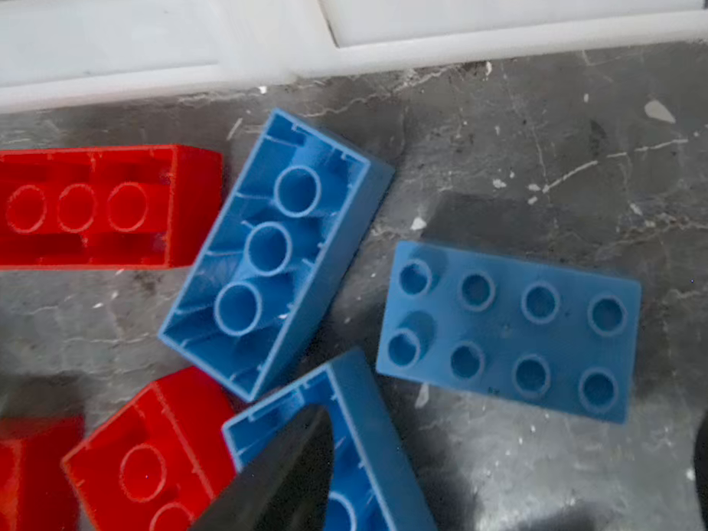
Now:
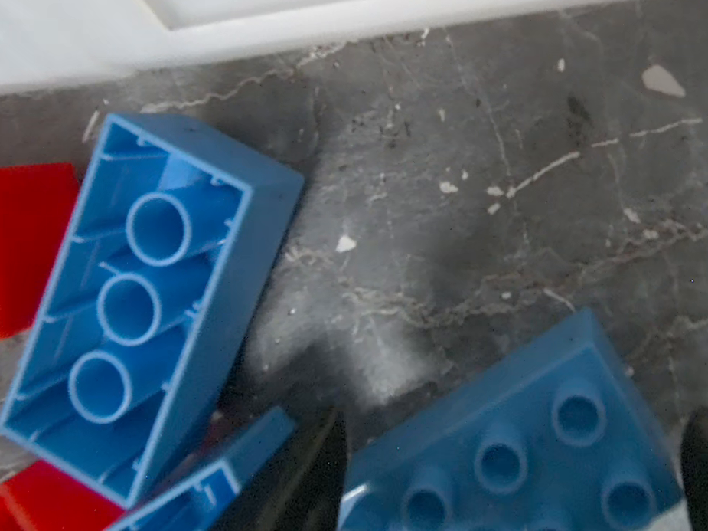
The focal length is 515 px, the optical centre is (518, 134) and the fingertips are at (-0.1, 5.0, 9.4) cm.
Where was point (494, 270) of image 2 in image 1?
[531, 247]
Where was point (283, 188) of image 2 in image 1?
[383, 173]
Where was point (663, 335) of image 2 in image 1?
[659, 303]
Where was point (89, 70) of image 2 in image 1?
[273, 75]
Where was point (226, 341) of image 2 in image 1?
[328, 288]
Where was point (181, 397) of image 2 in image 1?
[295, 323]
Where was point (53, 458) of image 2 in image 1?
[197, 360]
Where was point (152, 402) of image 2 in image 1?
[273, 327]
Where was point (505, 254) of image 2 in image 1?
[539, 235]
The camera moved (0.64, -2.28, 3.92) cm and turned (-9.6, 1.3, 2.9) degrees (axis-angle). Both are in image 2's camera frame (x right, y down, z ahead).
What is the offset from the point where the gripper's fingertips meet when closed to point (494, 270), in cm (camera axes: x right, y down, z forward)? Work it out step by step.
Same point in image 1: (531, 247)
Lens distortion: small
Corrected for the turn = (531, 247) rotated by (9.6, -1.3, -2.9) degrees = (523, 158)
Shift in y = 158 - 270 = -112 px
Pixels from centre = 158 - 134 = 24 px
Depth = (focal length * move down - pixels from centre * move ahead) / shift = (515 * (-2.28) - 24 * 3.92) / (-112) = (-1174.2 - 94.08) / (-112) = -1268.28 / (-112) = 11.3 cm
Right of the camera ≈ -0.5 cm
Down from the camera ≈ 2.8 cm
From the fingertips = (right, down, depth) - fingertips = (-0.5, 2.8, 11.3) - (-0.1, 5.0, 9.4) = (-0.4, -2.2, 1.9) cm
If I closed now, would that point be between the fingertips? no
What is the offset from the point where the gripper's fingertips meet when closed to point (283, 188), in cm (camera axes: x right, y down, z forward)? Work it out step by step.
Same point in image 1: (383, 173)
Lens distortion: small
Corrected for the turn = (383, 173) rotated by (9.6, -1.3, -2.9) degrees = (370, 94)
Shift in y = 94 - 188 = -94 px
Pixels from centre = 94 - 134 = -40 px
Depth = (focal length * move down - pixels from centre * move ahead) / shift = (515 * (-2.28) - (-40) * 3.92) / (-94) = (-1174.2 - (-156.8)) / (-94) = -1017.4 / (-94) = 10.8 cm
Right of the camera = (x - centre x) * depth / focal length = (283 - 518) * 10.8 / 515 = -4.9 cm
Down from the camera = (y - centre y) * depth / focal length = (188 - 134) * 10.8 / 515 = 1.1 cm
From the fingertips = (right, down, depth) - fingertips = (-4.9, 1.1, 10.8) - (-0.1, 5.0, 9.4) = (-4.8, -3.9, 1.4) cm
If I closed now, would that point be between the fingertips? no
